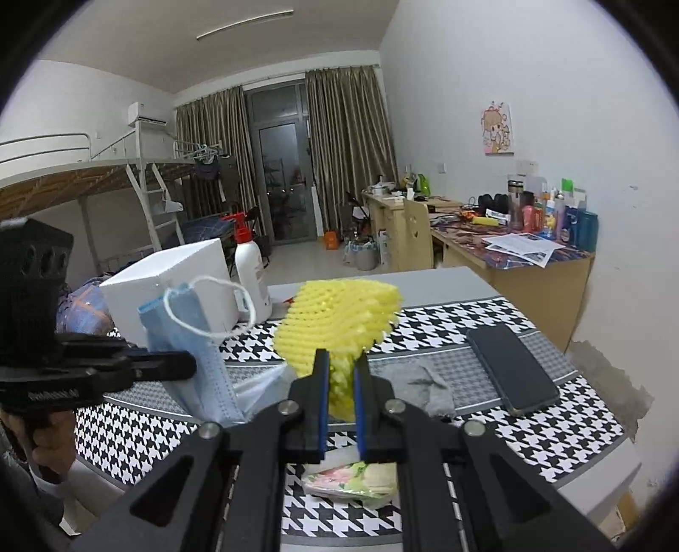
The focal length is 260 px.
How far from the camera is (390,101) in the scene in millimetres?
2888

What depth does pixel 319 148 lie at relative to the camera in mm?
3351

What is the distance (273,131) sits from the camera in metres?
3.372

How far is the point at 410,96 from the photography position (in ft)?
7.171

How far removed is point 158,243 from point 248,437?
2031mm

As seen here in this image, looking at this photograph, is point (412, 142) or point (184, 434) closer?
point (184, 434)

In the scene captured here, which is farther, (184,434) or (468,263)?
(468,263)

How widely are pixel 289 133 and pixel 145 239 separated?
2.559 meters

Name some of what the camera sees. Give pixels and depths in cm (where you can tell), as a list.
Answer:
- white foam block (170,285)
- phone (512,368): 26.2 cm
- pump bottle (251,272): 42.2 cm

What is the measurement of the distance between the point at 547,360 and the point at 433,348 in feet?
0.590

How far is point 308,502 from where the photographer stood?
170mm

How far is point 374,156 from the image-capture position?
341.5 cm

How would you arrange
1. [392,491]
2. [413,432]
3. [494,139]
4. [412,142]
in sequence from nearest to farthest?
[413,432] < [392,491] < [494,139] < [412,142]

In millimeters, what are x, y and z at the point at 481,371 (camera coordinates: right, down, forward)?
(183, 105, 288)

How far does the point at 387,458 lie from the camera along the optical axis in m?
0.067

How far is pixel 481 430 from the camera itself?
0.062 meters

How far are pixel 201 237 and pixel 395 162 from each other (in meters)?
2.873

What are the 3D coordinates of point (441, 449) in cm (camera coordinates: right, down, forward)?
(3.0, 4.7, 6.2)
